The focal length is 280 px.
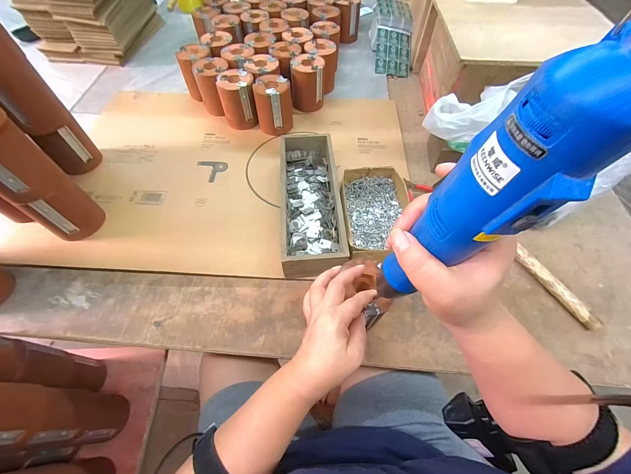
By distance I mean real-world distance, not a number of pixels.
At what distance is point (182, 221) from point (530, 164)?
521 millimetres

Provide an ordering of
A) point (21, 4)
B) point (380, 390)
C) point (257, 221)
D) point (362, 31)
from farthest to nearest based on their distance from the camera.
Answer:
point (362, 31), point (21, 4), point (257, 221), point (380, 390)

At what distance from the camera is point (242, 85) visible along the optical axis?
57.4 centimetres

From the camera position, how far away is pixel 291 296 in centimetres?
44.9

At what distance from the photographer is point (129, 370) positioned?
59.2 cm

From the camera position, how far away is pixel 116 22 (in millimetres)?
720

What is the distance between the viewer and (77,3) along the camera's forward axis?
646 mm

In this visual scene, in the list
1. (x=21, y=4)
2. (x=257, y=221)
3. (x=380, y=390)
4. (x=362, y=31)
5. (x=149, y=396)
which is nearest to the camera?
(x=380, y=390)

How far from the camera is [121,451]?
51.3cm

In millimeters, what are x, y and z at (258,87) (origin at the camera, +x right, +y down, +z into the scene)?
(-118, -312, 575)

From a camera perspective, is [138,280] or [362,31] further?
[362,31]

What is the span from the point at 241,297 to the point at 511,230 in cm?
39.5

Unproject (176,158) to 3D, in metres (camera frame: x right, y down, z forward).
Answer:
(-0.300, -0.169, 0.595)

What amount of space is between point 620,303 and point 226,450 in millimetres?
600

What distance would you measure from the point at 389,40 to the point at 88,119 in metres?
0.815

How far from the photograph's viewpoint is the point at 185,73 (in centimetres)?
65.4

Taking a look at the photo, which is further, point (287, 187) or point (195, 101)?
point (195, 101)

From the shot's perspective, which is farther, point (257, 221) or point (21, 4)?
point (21, 4)

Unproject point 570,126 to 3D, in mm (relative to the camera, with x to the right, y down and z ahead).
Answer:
(83, -36, 89)

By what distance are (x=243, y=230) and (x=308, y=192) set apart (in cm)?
14.0

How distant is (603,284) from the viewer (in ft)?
1.493

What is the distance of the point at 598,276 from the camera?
0.463 metres

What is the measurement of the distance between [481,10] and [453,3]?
0.063 metres
